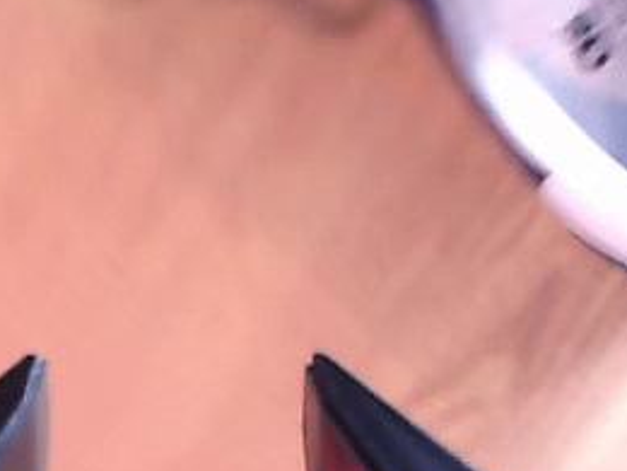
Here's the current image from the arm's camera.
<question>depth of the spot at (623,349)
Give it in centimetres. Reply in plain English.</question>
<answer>About 32.8 centimeters.</answer>
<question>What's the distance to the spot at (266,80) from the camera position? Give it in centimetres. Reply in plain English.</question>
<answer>Roughly 31.8 centimeters from the viewpoint.</answer>
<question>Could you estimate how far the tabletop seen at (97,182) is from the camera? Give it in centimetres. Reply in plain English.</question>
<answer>Its depth is about 32.1 centimeters.</answer>
